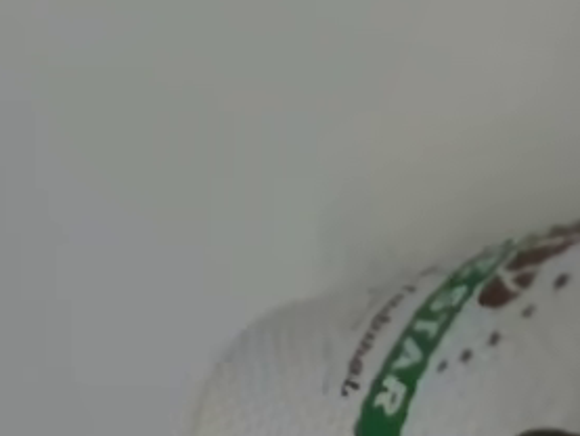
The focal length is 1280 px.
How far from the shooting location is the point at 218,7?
1.022ft

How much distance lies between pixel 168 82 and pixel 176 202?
0.030 meters

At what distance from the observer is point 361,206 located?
0.280m

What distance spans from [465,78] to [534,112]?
0.018 meters

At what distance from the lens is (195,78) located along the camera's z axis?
31.8 cm

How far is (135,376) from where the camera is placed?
33.9 centimetres

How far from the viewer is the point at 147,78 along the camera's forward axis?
331 mm

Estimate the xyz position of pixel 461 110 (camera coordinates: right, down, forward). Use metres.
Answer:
(0.035, -0.022, 0.260)

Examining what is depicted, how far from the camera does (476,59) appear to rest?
257mm

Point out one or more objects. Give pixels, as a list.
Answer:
- cup (486, 422)

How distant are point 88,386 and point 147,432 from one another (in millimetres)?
27

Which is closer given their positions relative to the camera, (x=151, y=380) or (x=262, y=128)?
(x=262, y=128)

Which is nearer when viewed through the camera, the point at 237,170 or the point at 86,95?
the point at 237,170

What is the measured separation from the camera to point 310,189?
0.291 metres

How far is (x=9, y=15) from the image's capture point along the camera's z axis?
0.376 meters

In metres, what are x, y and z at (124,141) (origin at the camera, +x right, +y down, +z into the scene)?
(-0.044, -0.020, 0.339)
